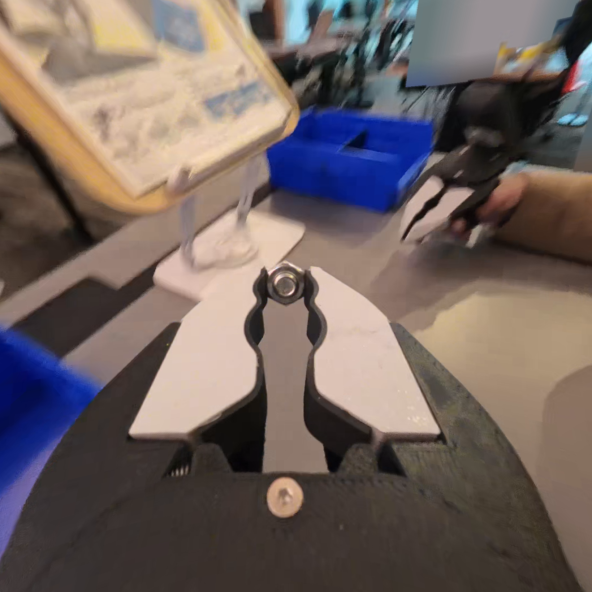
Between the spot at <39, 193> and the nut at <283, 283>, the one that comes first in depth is the nut at <283, 283>.
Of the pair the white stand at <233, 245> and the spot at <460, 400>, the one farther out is the white stand at <233, 245>.
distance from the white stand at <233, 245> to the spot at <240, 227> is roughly 5.7 cm
